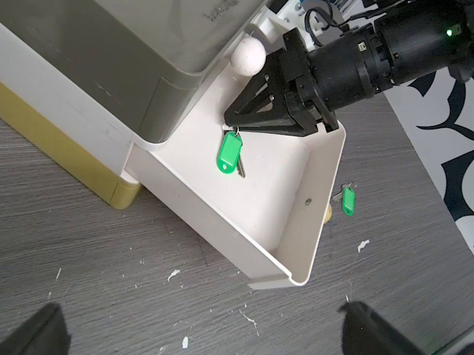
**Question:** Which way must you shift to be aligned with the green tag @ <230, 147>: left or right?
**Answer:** right

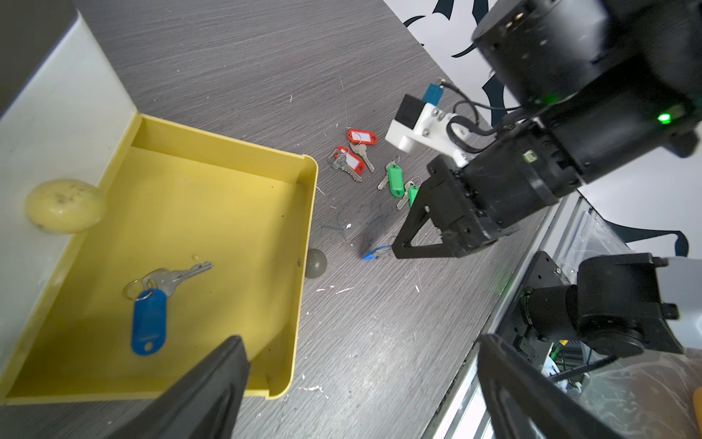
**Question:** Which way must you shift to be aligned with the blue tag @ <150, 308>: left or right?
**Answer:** left

